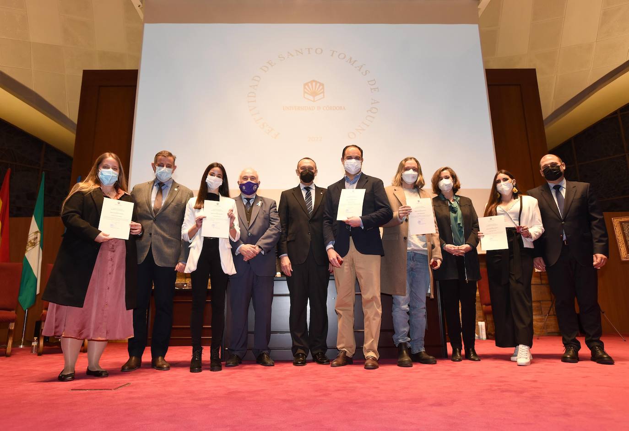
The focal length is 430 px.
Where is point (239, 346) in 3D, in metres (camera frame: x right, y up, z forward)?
(-0.54, -0.95, 3.14)

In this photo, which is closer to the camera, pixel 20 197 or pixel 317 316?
pixel 317 316

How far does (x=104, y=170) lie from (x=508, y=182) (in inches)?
113

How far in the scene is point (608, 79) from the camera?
6.79 m

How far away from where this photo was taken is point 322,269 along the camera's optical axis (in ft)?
10.5

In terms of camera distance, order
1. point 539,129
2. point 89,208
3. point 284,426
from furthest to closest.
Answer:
point 539,129 → point 89,208 → point 284,426

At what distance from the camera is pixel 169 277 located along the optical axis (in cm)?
302

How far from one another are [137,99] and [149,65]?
481 mm

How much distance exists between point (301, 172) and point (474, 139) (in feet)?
9.37

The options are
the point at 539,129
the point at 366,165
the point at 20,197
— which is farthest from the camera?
the point at 20,197

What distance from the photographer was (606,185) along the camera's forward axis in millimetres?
7773

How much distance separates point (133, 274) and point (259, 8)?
13.9 feet

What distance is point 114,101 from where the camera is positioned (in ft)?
20.3

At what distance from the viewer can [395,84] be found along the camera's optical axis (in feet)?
17.8

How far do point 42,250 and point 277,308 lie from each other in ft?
15.0

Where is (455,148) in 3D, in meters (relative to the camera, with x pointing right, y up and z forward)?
(1.70, 0.80, 5.23)

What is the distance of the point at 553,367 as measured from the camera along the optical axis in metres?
2.75

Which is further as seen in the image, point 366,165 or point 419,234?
point 366,165

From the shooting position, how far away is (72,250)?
257 centimetres

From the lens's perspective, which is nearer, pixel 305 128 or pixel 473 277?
pixel 473 277

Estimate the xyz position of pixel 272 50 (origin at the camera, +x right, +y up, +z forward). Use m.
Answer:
(-0.53, 2.10, 5.50)

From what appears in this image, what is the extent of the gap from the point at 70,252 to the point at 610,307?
6989mm

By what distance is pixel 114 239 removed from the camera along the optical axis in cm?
273
